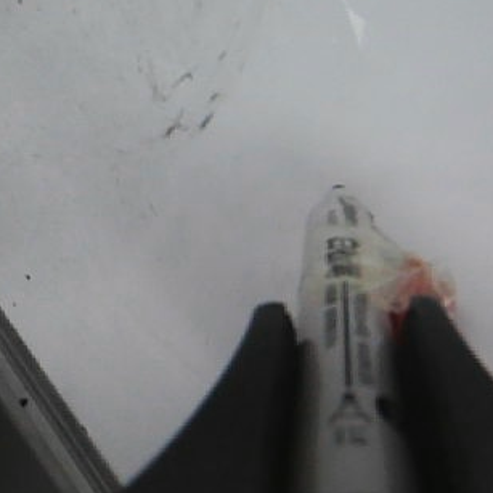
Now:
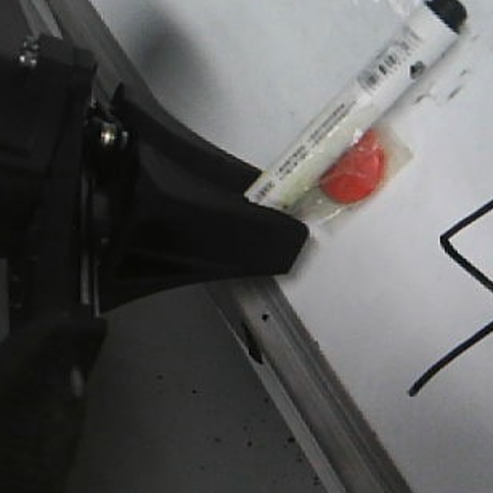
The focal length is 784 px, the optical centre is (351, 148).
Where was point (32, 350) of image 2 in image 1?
on the gripper
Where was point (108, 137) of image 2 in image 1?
moved
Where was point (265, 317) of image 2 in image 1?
[24, 402]
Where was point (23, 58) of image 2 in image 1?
moved
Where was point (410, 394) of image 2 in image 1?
hidden
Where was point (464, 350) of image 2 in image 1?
hidden
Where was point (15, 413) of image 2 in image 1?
on the gripper
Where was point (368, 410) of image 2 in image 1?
out of view
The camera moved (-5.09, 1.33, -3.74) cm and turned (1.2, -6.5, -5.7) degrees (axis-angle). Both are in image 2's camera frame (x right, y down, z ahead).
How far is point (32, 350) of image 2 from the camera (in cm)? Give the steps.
In image 1: it moves with the camera, so can't triangulate
Depth by eye: about 9.6 cm
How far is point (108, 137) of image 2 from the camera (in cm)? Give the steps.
In image 1: it moved, so can't triangulate
Depth by eye: about 24.6 cm
